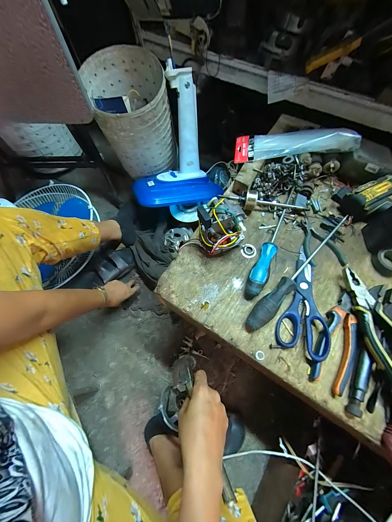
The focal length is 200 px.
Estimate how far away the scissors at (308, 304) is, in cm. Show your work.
Opposite edges: (305, 256), (276, 344)
Actual size parallel to the image plane ~ 16.7 cm
Apparent size = sqrt((305 - 276)**2 + (344 - 256)**2) = 93 px
Distance = focal length * actual size / apparent size = 200 * 16.7 / 93 = 35.9 cm
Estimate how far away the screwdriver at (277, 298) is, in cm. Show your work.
Opposite edges: (345, 220), (245, 321)
Actual size parallel to the image plane ~ 26.9 cm
Apparent size = sqrt((345 - 245)**2 + (321 - 220)**2) = 142 px
Distance = focal length * actual size / apparent size = 200 * 26.9 / 142 = 37.9 cm
